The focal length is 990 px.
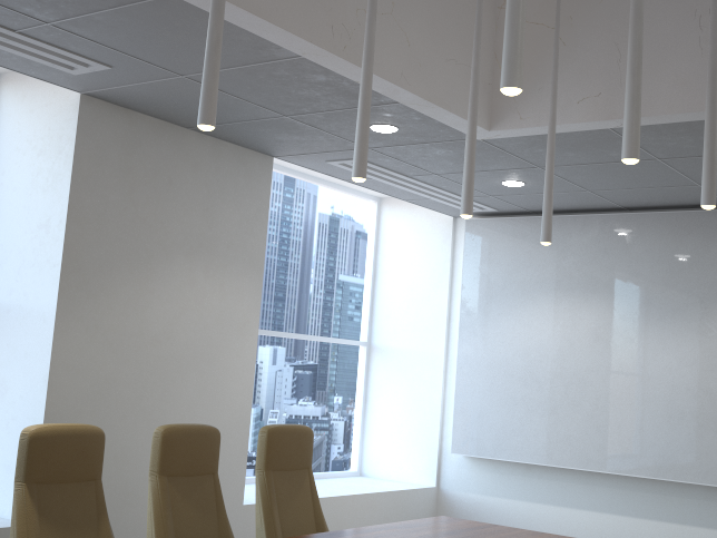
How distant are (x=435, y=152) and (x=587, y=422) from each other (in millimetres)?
3284

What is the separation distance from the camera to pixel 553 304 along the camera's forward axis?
973cm

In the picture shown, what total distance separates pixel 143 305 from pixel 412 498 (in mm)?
4103

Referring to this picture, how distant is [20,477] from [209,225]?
11.9ft

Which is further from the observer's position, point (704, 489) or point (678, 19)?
point (704, 489)

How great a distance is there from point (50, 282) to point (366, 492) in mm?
4068

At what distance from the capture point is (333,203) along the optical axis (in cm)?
1075

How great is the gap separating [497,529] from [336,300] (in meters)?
5.32

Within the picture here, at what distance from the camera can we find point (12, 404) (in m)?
6.81

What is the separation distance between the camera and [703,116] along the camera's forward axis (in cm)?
615

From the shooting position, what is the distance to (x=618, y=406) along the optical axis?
30.2 ft

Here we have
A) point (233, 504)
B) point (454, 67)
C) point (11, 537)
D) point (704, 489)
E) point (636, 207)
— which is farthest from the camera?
point (636, 207)

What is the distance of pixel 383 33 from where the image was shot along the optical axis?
5.90 m

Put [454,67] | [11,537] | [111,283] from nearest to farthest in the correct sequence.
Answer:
[11,537]
[454,67]
[111,283]

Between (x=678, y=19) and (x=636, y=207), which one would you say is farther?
(x=636, y=207)

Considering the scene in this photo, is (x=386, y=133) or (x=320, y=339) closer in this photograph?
(x=386, y=133)

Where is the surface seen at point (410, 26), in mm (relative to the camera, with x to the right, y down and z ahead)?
(324, -1516, 6135)

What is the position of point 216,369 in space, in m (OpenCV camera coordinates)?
(-1.12, 0.79, 7.87)

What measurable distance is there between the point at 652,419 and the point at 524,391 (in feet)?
4.36

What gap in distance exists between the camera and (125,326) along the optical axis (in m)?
7.14

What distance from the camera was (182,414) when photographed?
7.57 m

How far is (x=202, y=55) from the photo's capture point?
577 cm

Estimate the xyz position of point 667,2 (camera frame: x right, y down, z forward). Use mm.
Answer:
(1986, -1710, 6263)
